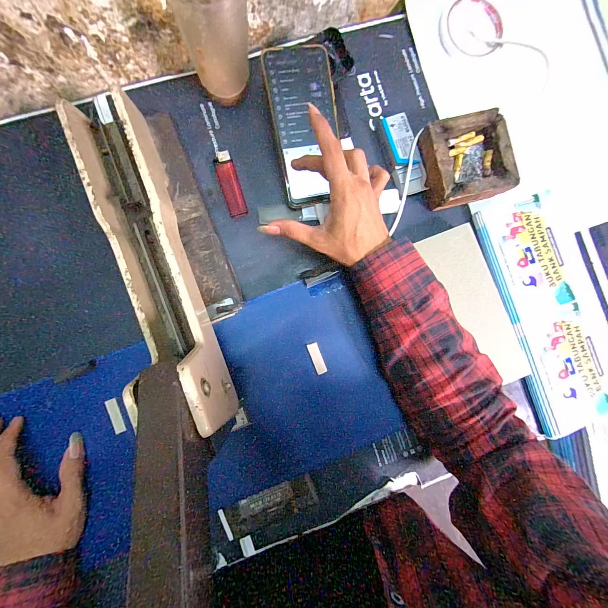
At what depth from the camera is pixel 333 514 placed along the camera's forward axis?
13.63 inches

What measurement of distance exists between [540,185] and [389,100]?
23.3 centimetres

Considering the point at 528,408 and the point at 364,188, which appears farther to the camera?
the point at 528,408

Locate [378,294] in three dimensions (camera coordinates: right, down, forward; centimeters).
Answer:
(7.7, -1.0, 28.6)

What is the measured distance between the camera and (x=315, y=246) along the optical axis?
0.293 meters

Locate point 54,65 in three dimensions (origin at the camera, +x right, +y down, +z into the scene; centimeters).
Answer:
(-28.8, -27.5, 31.9)

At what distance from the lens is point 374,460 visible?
35.1 cm

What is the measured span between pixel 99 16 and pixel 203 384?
396mm

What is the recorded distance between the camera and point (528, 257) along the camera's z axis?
1.188ft

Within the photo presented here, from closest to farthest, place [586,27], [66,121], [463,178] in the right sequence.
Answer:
[66,121], [463,178], [586,27]

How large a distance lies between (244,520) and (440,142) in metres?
0.497

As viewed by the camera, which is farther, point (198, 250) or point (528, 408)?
point (528, 408)

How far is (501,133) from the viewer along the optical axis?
0.339 meters

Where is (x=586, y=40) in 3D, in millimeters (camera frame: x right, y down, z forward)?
(407, -380, 399)

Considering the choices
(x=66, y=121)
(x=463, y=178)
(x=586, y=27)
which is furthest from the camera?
(x=586, y=27)

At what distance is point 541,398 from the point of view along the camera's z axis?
35.9 cm

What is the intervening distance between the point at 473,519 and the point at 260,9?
0.589 metres

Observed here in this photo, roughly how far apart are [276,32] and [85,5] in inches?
8.25

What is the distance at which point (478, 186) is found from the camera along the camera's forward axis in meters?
0.327

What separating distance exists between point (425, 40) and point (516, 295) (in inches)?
14.61

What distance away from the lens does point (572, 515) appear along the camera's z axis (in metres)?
0.200

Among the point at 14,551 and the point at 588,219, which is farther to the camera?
the point at 588,219

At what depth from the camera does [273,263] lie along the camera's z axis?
355 mm
